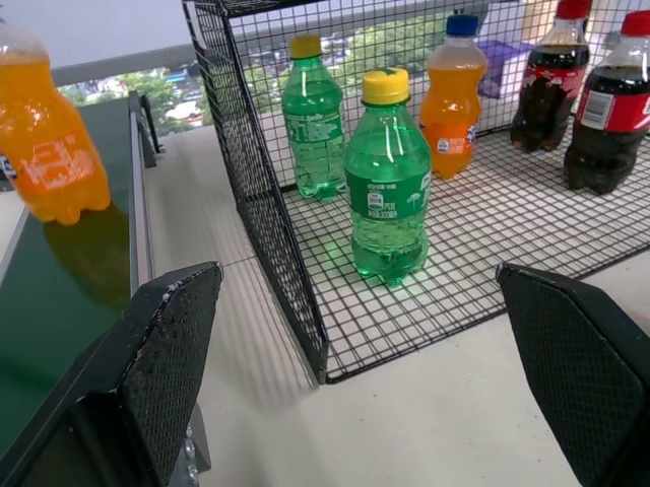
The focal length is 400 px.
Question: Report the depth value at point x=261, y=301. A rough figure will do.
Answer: I'd estimate 32 centimetres.

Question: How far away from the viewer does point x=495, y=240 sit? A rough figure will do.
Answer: It's 35 centimetres away.

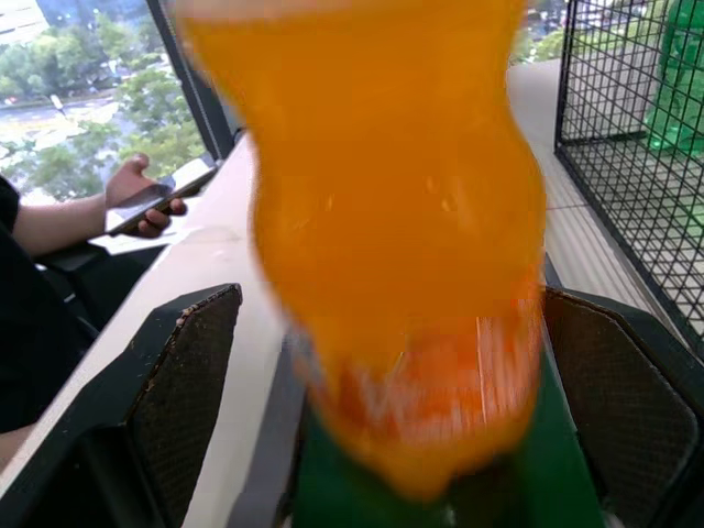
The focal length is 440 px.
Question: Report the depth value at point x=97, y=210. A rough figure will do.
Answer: I'd estimate 67 centimetres.

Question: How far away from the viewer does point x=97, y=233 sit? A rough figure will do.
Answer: It's 68 centimetres away.

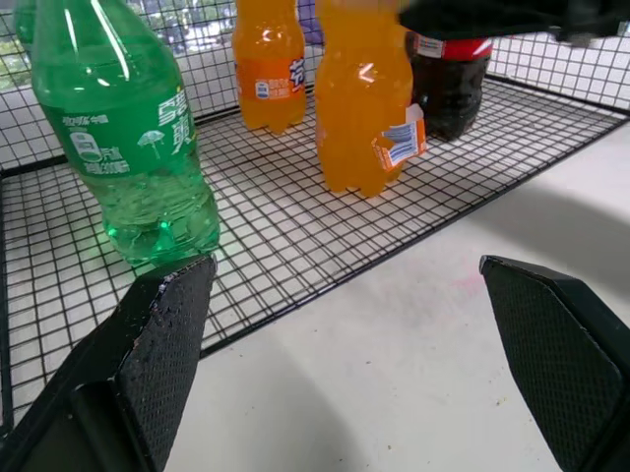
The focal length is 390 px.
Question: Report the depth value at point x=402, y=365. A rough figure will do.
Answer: I'd estimate 17 centimetres.

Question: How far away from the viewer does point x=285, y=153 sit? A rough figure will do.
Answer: It's 33 centimetres away.

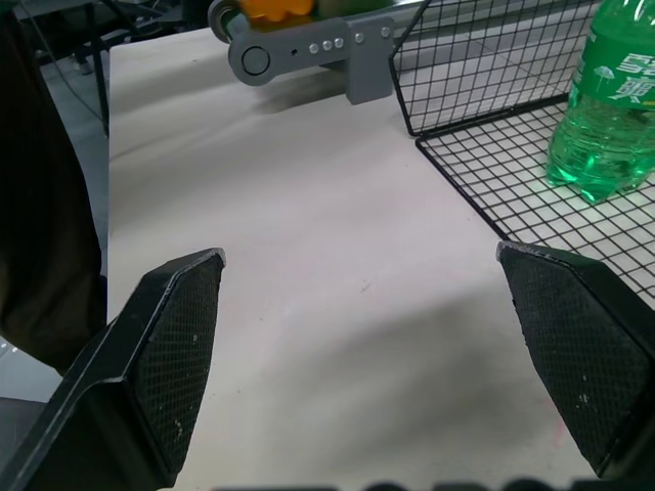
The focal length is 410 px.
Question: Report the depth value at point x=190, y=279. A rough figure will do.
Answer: I'd estimate 8 centimetres.

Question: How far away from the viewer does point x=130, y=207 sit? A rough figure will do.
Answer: It's 29 centimetres away.

